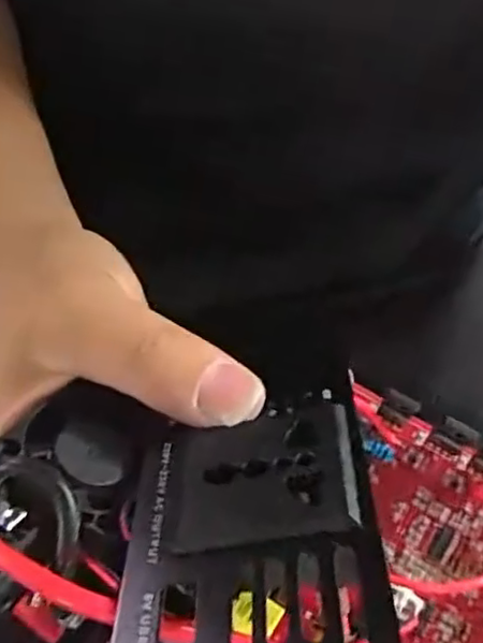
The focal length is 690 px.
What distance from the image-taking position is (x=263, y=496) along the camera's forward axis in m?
0.157

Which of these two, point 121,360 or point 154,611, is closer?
point 154,611

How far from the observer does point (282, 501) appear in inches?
6.05

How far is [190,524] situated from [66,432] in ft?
0.159

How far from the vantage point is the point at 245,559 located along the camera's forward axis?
0.145 meters

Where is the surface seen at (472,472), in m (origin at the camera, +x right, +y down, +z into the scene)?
(0.072, 0.048, 0.218)

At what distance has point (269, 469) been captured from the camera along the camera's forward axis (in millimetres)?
163

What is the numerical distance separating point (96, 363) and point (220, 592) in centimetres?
7.2

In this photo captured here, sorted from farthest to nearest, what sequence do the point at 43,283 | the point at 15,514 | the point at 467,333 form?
the point at 467,333
the point at 43,283
the point at 15,514

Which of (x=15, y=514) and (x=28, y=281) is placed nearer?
(x=15, y=514)

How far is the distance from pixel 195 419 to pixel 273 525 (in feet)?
0.131

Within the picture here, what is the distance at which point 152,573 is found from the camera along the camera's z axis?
149mm

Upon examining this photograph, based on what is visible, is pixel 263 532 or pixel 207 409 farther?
pixel 207 409

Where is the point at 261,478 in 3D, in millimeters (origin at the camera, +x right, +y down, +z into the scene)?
(5, 37, 161)

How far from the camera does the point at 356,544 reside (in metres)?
0.140

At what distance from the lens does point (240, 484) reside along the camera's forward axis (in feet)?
0.530

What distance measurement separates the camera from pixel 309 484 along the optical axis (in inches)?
6.08

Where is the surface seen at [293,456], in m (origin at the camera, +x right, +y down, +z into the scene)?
(0.012, 0.032, 0.164)

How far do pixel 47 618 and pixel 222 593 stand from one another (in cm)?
5.1

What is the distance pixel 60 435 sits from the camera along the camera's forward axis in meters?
0.184

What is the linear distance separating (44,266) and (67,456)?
6.0 cm

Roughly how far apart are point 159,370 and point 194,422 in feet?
0.054

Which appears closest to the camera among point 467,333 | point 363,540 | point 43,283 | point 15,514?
point 363,540
